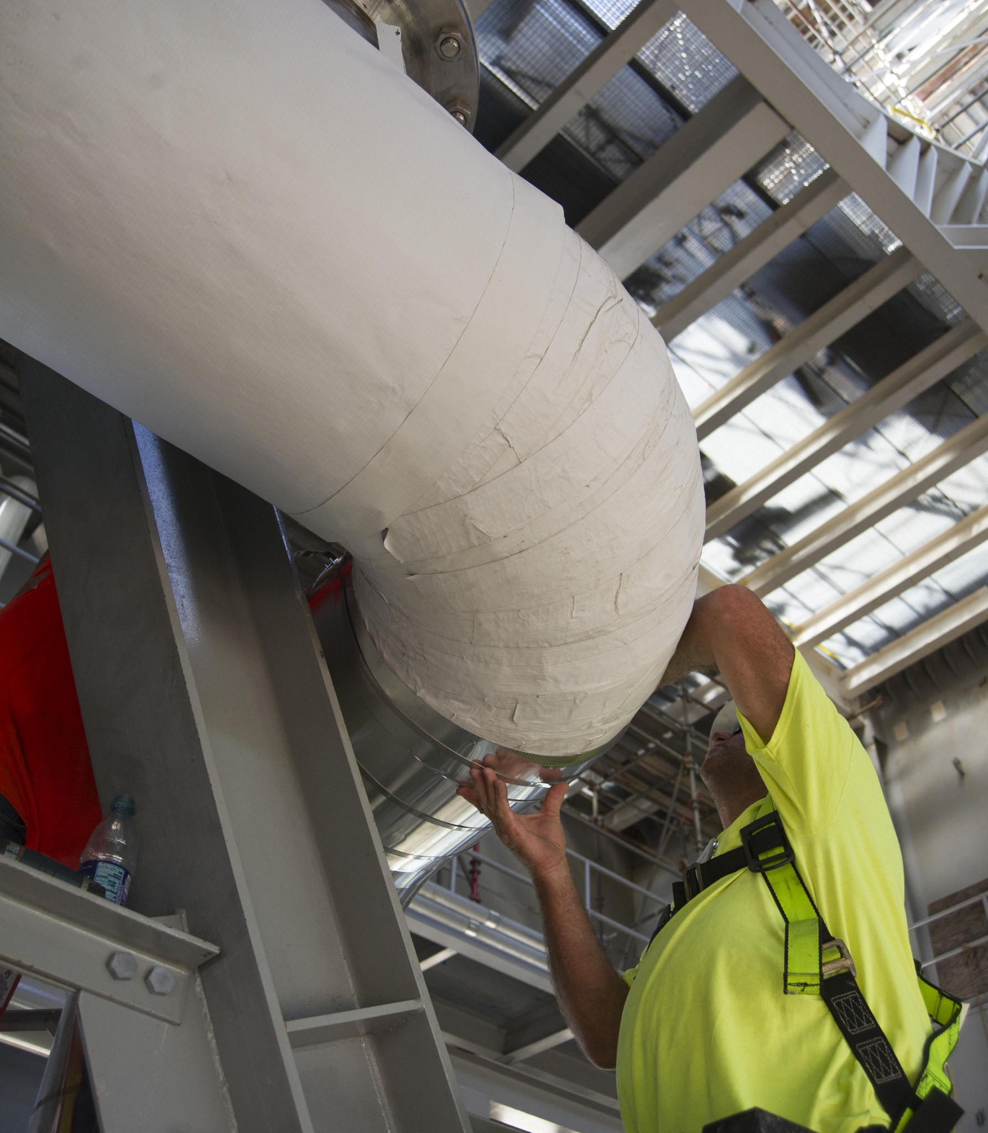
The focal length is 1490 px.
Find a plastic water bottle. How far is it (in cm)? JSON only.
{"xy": [112, 851], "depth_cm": 276.9}
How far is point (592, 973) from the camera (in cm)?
349.2
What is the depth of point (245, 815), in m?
2.97
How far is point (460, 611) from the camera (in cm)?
297.9
